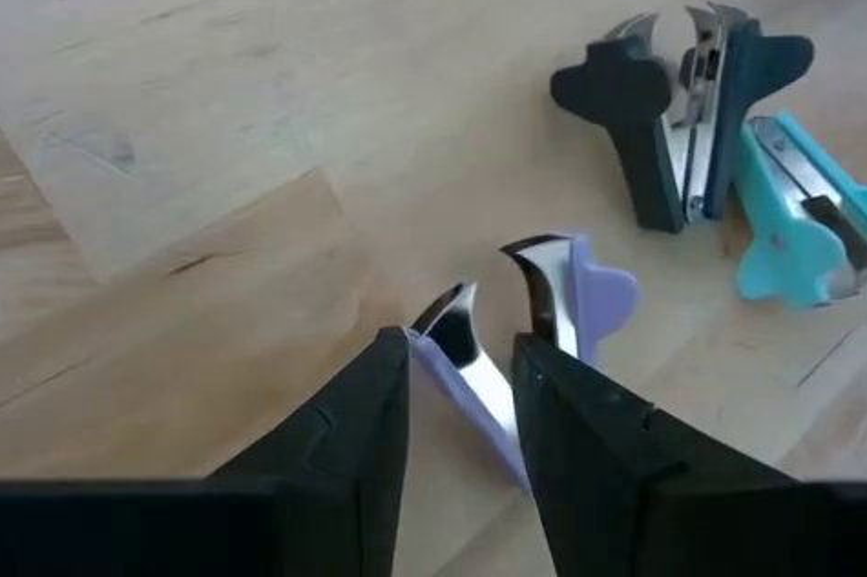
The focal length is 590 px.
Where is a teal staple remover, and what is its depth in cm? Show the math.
Position in the image: (831, 223)
Edges: (760, 299), (839, 169)
Apparent size = sqrt((839 - 760)**2 + (299 - 169)**2) = 152 px
True size ~ 4.3 cm
Depth = focal length * true size / apparent size = 590 * 4.3 / 152 = 16.7 cm
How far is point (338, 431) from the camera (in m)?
0.067
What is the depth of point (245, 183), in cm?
12.3
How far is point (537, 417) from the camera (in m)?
0.089
